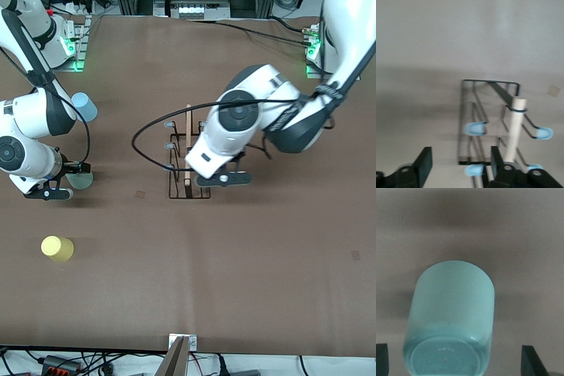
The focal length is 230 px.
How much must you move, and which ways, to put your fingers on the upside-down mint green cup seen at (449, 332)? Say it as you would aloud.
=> left: zero centimetres, up: three centimetres and back: three centimetres
